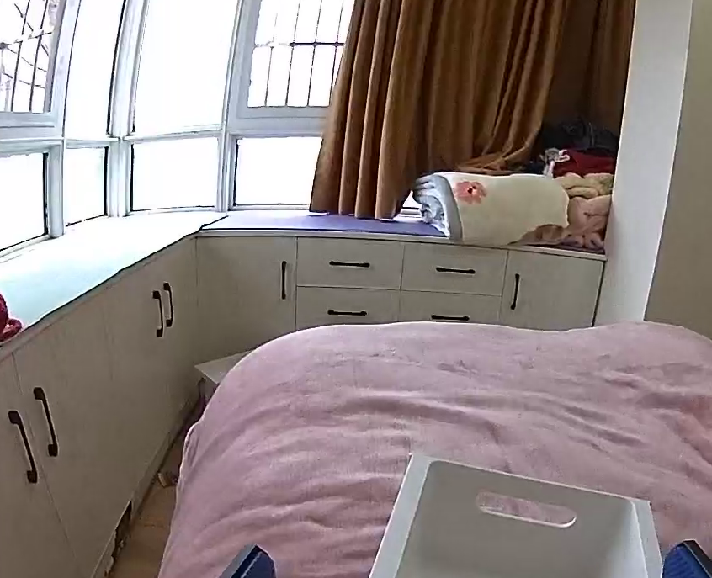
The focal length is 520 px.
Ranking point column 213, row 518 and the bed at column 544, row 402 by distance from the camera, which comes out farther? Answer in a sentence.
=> The bed at column 544, row 402 is the farther one.
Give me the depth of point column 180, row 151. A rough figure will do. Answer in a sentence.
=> The camera is 2303 millimetres from point column 180, row 151.
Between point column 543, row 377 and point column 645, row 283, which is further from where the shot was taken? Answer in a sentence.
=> Point column 645, row 283 is the more distant one.
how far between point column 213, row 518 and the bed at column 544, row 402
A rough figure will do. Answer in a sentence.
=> I get 443 millimetres.
